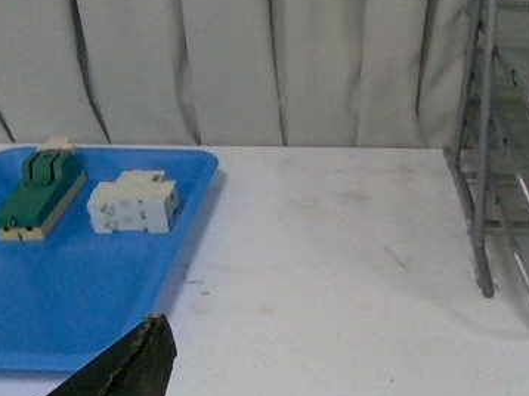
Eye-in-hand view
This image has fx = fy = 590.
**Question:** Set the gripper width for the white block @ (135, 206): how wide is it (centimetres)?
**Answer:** 9 centimetres

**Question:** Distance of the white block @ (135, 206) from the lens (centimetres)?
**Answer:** 57 centimetres

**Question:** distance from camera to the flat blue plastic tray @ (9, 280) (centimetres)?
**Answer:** 52 centimetres

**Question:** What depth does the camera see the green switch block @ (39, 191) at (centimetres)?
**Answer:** 59 centimetres

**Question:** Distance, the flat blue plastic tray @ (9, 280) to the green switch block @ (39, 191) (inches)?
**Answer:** 4 inches

